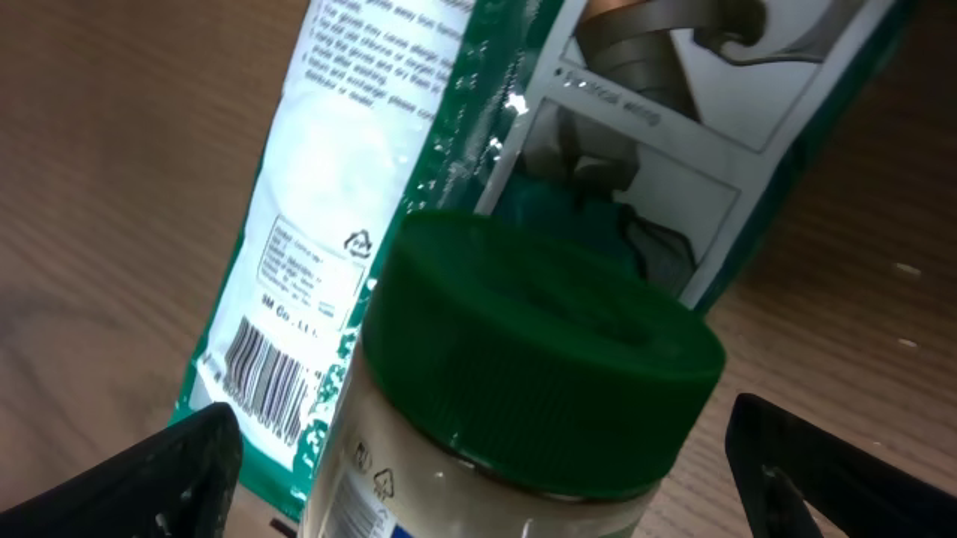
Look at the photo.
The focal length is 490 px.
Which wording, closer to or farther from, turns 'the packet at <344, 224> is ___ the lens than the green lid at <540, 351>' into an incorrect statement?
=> closer to
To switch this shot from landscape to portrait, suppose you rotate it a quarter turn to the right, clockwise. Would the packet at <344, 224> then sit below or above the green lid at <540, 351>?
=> above
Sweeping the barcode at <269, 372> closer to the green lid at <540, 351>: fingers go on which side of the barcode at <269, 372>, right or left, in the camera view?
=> left
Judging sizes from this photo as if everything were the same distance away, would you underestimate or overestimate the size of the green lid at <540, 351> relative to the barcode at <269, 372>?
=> overestimate
